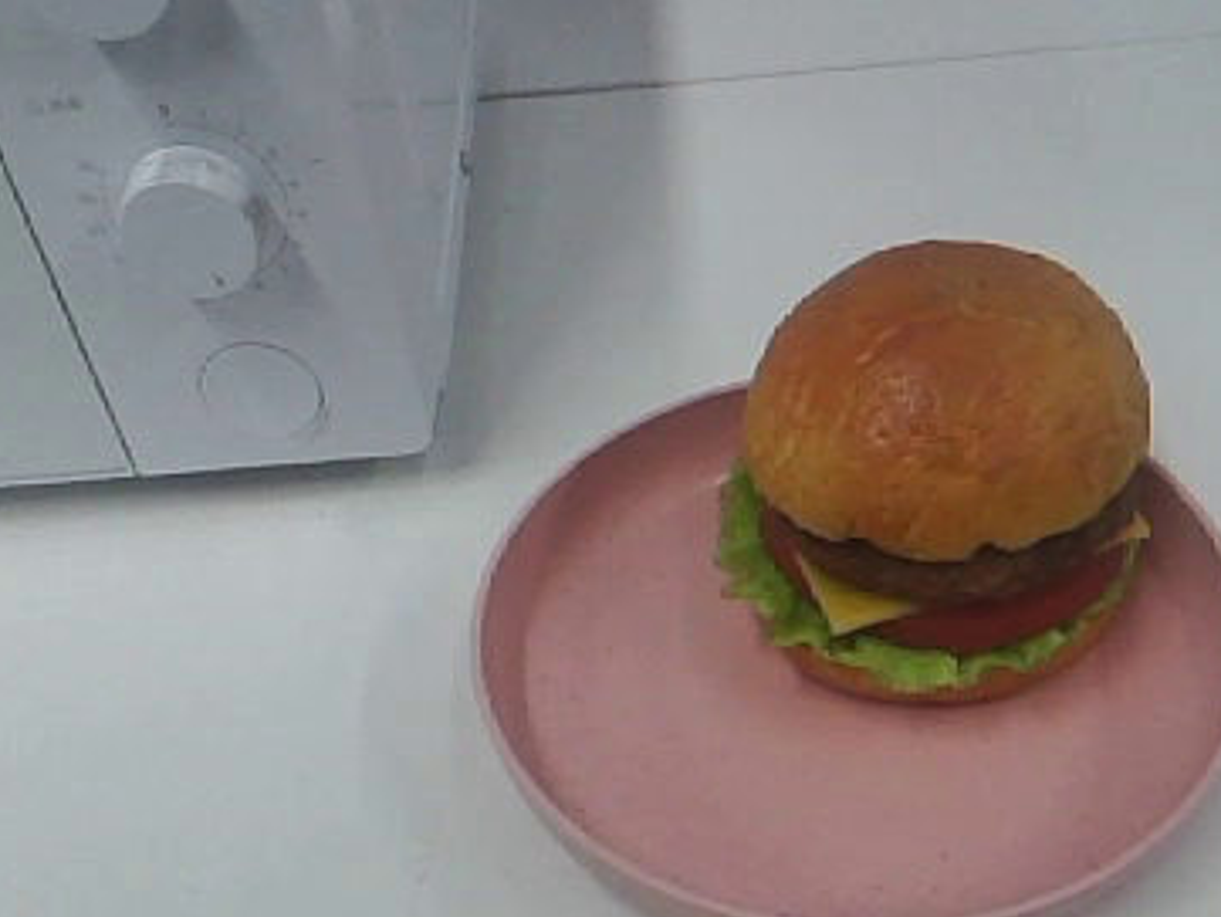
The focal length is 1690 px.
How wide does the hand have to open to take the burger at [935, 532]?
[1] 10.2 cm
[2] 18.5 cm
1
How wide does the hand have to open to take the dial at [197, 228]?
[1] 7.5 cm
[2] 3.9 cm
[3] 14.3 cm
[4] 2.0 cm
2
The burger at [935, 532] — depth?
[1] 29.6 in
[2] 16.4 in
2
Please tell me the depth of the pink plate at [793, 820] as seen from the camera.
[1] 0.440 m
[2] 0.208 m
1
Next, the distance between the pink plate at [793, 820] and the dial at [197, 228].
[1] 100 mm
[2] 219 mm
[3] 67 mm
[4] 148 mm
2
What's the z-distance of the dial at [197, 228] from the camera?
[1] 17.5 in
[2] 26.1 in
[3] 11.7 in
1
